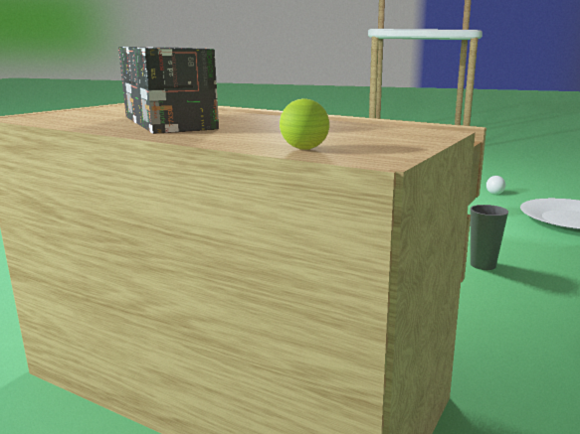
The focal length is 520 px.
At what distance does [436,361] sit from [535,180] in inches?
49.71

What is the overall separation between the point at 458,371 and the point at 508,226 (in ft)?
2.031

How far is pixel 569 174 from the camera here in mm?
1643

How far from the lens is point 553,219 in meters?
1.191

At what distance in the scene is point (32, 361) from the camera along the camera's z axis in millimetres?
669

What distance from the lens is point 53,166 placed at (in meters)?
0.537

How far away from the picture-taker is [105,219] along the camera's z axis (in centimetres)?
51.6

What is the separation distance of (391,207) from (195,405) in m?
0.305

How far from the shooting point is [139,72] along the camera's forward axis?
0.501m

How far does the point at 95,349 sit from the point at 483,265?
66.8cm

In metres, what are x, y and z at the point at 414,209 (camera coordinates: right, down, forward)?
(0.091, -0.006, 0.372)

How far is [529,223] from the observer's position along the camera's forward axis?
1.179 m

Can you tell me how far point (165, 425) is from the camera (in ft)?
1.832

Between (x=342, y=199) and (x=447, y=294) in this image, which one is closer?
(x=342, y=199)

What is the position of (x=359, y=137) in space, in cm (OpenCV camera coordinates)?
(6.5, -7.3, 47.4)

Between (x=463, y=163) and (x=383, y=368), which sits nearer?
(x=383, y=368)

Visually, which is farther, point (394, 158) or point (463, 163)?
point (463, 163)

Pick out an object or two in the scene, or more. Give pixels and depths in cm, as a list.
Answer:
- ball [495,185]: 139.4 cm
- cup [486,234]: 91.0 cm
- plate [576,214]: 123.2 cm
